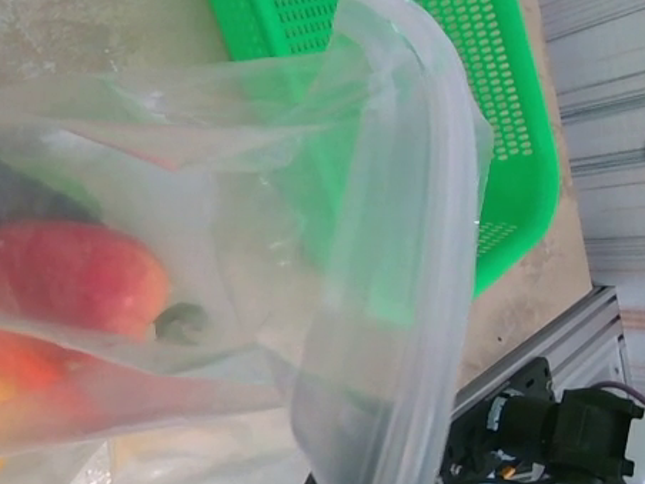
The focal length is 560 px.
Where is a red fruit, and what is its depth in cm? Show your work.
Position in the image: (62, 271)
Edge pixels: (61, 323), (81, 224)
Span in the image = √((81 - 61)² + (323 - 224)²) = 101 px
Actual span ≈ 5.6 cm
Distance from the camera = focal length × actual span / span in the image = 560 × 5.6 / 101 = 31.0 cm
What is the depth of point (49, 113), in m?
0.317
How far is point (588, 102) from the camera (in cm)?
74.4
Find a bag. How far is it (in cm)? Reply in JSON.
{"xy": [204, 267], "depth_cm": 35.4}
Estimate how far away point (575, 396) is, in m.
0.502
